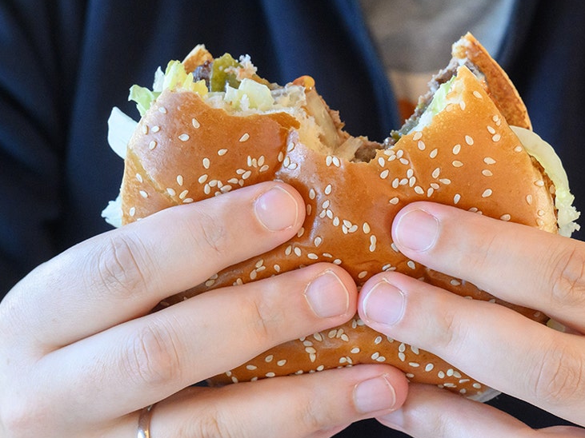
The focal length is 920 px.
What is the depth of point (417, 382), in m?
0.279
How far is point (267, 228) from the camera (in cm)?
23.9
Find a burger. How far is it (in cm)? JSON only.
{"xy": [341, 184], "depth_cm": 24.6}
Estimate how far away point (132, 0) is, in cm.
35.4
